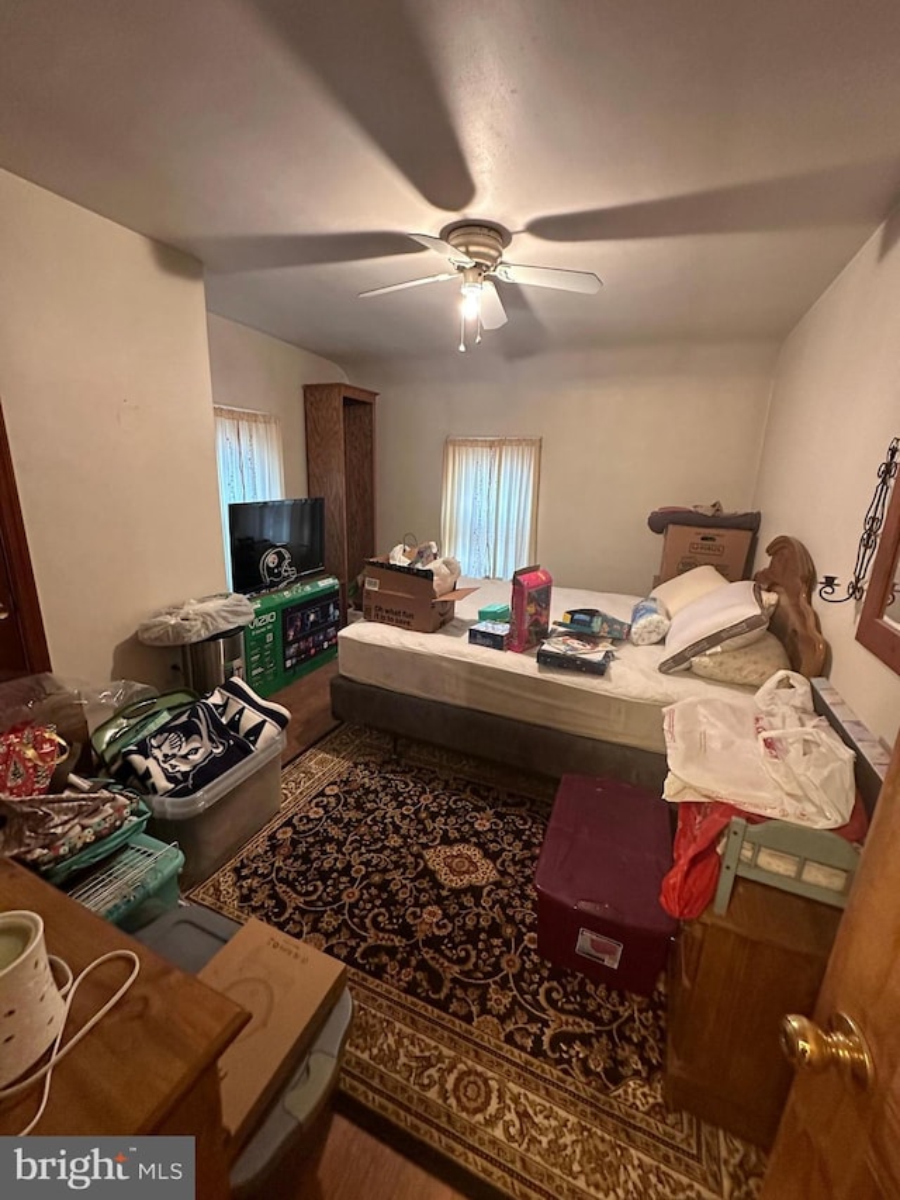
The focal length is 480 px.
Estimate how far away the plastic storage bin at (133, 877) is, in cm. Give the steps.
Edges: (91, 911), (177, 845)
True size ≈ 29.3 cm
Size in the image = sqrt((177 - 91)^2 + (911 - 845)^2) = 108 px
Distance = focal length * true size / size in the image = 480 * 29.3 / 108 = 130.2 cm
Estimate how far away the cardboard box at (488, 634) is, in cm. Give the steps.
Edges: (468, 636), (509, 636)
True size ≈ 20.7 cm
Size in the image = 509 - 468 = 41 px
Distance = focal length * true size / size in the image = 480 * 20.7 / 41 = 242.3 cm
